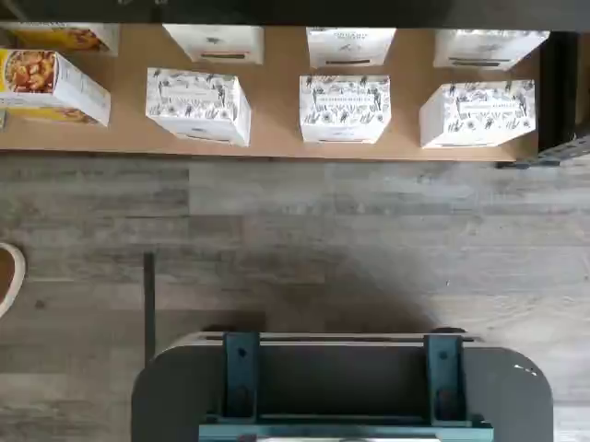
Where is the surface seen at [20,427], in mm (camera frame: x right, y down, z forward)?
(-514, 358, 1017)

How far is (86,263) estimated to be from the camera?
1.01 m

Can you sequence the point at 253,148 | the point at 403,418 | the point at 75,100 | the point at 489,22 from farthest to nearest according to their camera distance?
the point at 253,148 > the point at 75,100 > the point at 403,418 > the point at 489,22

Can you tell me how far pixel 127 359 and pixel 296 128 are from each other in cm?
51.3

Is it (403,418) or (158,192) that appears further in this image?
(158,192)

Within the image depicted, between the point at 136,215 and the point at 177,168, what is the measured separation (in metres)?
0.11

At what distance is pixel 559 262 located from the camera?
0.98 metres

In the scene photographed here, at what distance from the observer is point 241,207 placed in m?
1.00

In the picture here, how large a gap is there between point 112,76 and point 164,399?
0.55m

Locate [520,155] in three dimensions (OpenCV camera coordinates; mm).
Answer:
(355, -124, 911)

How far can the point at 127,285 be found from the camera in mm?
1006

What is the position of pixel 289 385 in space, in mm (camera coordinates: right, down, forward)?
(-15, 186, 669)

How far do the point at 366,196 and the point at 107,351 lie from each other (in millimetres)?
544

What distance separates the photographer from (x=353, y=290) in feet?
3.26

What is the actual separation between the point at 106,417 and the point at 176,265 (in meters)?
0.30

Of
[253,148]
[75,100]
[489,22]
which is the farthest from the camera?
[253,148]

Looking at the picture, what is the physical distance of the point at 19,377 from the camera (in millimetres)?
1015

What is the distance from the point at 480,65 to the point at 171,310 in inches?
26.46

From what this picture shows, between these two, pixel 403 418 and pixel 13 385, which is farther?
pixel 13 385

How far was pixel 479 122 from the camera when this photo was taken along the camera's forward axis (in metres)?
0.74

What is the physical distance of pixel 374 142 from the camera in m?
0.92

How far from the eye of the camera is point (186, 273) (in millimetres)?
1003

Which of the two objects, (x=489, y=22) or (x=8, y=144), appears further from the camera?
(x=8, y=144)
